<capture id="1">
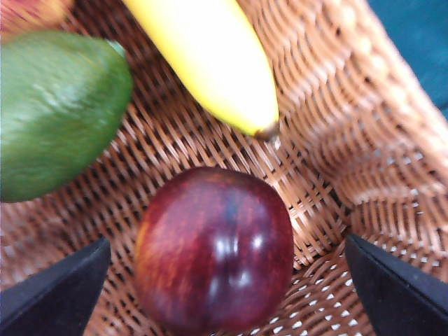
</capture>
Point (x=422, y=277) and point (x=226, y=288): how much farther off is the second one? The gap is 22mm.
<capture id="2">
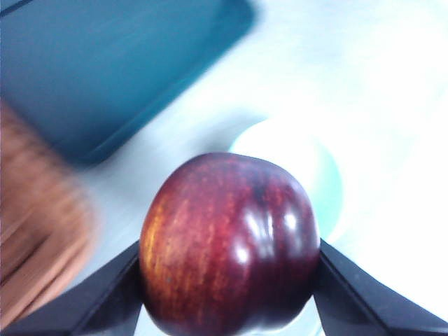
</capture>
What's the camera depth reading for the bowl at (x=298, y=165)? Roughly 348mm from the viewpoint.
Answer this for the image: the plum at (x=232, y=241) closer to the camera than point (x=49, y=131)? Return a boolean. true
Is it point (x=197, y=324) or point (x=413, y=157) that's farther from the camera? Point (x=413, y=157) is farther.
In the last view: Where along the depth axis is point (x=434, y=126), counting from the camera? Looks like 431mm.
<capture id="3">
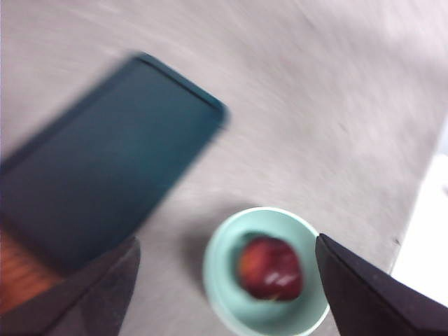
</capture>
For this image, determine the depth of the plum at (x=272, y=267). Around 298mm.
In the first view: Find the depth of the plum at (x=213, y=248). Roughly 108mm.
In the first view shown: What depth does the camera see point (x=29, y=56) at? Around 115mm.
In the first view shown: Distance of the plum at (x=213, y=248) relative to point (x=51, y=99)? Straight line: 80mm.
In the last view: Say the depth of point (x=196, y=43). Depth: 464mm.
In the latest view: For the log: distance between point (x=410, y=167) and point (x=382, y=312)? 409mm
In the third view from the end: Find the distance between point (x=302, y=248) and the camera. It's roughly 166mm from the lens.
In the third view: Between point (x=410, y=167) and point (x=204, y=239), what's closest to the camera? Should be point (x=204, y=239).
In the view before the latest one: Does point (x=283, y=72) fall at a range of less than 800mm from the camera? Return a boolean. true
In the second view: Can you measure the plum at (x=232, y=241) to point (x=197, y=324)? About 24mm.
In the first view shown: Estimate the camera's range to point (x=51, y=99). Estimated at 117mm.
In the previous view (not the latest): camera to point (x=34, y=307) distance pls About 190mm from the camera.
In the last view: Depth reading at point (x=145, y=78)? 421mm, roughly.
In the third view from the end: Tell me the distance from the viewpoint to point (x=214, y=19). 123mm from the camera.
